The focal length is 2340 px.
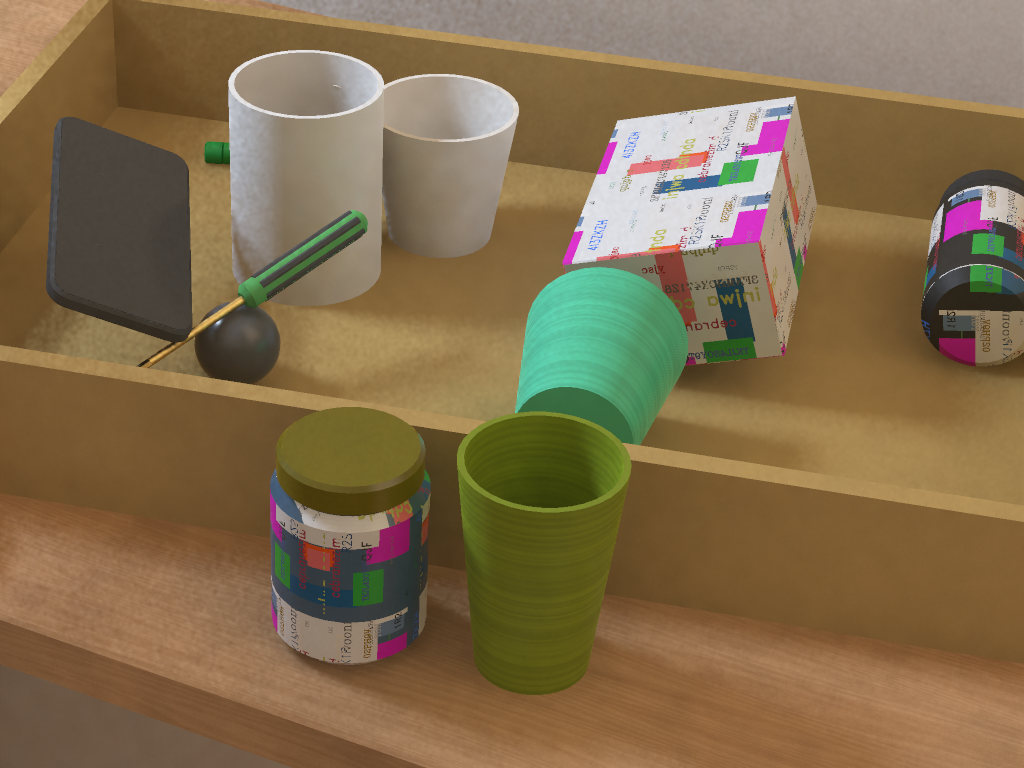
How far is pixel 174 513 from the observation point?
108.3 centimetres

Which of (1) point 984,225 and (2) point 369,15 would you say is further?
(2) point 369,15

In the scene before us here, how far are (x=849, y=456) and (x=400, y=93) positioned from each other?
0.336 meters

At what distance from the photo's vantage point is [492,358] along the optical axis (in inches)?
47.63

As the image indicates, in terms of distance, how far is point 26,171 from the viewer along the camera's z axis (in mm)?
1296

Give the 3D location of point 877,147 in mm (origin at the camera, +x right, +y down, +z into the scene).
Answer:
(209, -135, 1337)

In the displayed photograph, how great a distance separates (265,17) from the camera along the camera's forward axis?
137.5 cm

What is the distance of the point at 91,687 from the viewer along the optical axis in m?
1.021

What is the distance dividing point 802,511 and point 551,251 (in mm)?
339

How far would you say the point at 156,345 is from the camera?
1.206 metres

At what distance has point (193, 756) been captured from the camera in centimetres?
210.3

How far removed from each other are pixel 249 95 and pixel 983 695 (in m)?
0.504

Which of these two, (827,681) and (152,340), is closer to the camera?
(827,681)

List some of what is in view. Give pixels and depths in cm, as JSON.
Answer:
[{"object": "cup", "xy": [444, 174], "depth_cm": 125.5}, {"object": "jar", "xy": [349, 535], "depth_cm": 96.1}]

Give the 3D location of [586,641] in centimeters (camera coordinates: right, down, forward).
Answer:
(3.1, 10.9, 99.0)

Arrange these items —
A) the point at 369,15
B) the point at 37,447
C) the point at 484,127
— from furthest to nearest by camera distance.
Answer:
the point at 369,15 > the point at 484,127 > the point at 37,447

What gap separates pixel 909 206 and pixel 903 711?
17.11 inches

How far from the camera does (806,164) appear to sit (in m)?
1.285
